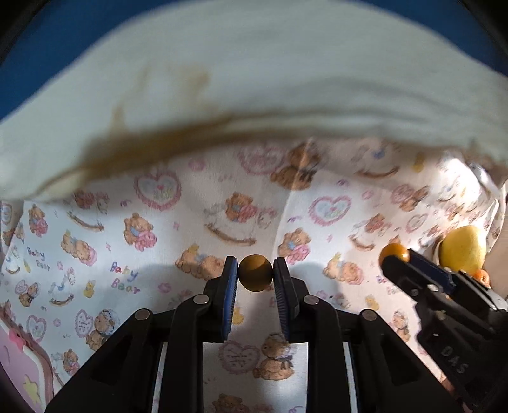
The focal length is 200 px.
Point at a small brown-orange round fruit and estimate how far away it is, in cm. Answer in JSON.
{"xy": [255, 273], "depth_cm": 11.7}
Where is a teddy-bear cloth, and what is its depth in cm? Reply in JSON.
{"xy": [158, 241], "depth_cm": 14.6}
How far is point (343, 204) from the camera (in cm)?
14.7
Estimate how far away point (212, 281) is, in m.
0.098
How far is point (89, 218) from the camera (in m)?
0.123
